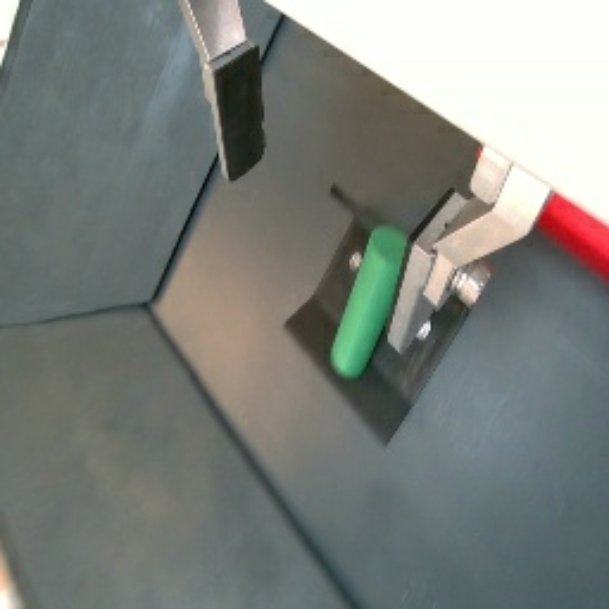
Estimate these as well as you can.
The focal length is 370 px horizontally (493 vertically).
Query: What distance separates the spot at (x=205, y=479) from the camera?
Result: Close to 37.7 centimeters.
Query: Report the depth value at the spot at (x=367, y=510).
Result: The depth is 34.1 centimeters.
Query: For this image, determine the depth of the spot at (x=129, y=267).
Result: Its depth is about 44.3 centimeters.
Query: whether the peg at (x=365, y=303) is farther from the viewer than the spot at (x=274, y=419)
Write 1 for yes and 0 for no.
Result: 0
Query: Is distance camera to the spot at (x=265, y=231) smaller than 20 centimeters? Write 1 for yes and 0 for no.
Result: 0
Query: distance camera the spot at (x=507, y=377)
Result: Its depth is about 29.5 centimeters.
